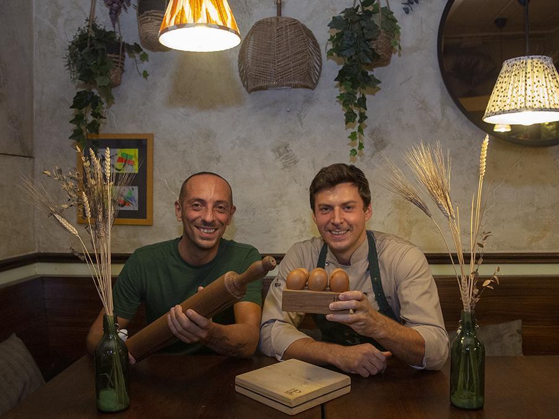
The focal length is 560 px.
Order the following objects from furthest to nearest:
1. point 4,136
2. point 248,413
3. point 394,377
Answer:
point 4,136, point 394,377, point 248,413

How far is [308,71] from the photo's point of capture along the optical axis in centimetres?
303

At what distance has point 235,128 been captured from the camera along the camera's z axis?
336 centimetres

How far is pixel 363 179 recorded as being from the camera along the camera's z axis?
2422mm

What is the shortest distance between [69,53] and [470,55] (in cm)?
232

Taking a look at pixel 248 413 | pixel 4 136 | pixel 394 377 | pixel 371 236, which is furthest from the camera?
pixel 4 136

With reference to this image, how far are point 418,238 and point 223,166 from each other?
1.24 meters

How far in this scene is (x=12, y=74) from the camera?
323cm

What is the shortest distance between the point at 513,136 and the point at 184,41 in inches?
78.4

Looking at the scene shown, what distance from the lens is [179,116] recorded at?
11.1ft

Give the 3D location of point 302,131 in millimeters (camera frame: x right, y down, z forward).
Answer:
(138, -464, 3326)

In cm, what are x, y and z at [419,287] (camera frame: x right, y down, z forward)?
(55, 30, 220)

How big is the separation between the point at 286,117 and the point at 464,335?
2.01 m

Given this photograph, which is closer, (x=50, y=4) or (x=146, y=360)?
(x=146, y=360)

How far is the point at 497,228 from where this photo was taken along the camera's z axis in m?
3.26

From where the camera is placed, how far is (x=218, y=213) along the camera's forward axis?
98.9 inches

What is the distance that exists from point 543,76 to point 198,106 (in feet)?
6.25

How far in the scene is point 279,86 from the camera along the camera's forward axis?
302 cm

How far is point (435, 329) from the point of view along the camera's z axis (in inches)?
80.8

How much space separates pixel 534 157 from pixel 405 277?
148 cm

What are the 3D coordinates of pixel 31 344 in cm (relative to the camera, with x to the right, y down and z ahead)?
(-140, 76, 317)

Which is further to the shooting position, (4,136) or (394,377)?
(4,136)

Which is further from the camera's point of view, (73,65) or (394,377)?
(73,65)
